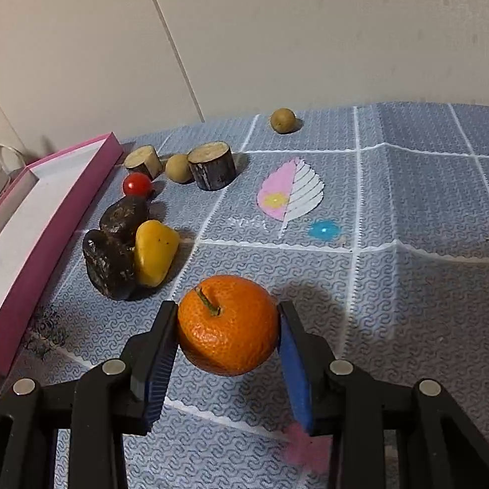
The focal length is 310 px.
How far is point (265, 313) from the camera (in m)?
0.104
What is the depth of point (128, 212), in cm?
22.5
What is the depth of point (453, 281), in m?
0.131
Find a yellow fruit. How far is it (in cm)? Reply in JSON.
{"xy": [156, 240], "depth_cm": 19.1}
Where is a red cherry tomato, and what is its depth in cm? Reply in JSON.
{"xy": [137, 183], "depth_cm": 26.0}
